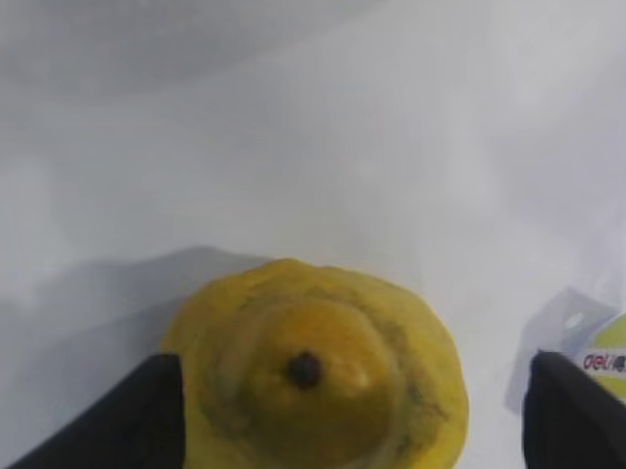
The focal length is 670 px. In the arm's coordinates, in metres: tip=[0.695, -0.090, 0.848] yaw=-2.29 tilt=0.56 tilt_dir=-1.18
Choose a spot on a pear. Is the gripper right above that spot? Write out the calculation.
Pear: pixel (317, 413)
Going straight down, the gripper lands at: (355, 401)
Gap right in the image ≈ -0.009 m
Gap up in the image ≈ -0.001 m
Image right, in the arm's axes = (cos(yaw), sin(yaw)) = (cos(-2.29), sin(-2.29)) = (-0.659, -0.752)
Image up, in the arm's axes = (-sin(yaw), cos(yaw)) = (0.752, -0.659)
Move = gap right × image right + gap up × image up = -0.009 × (-0.659, -0.752) + (-0.001) × (0.752, -0.659) = (0.005, 0.007) m
Goal = tip + move = (0.695, -0.090) + (0.005, 0.007) = (0.700, -0.083) m
Length of the move = √(0.005² + 0.007²) = 0.009 m
Lined up (within 0.02 m)? 0.009 < 0.02, so yes
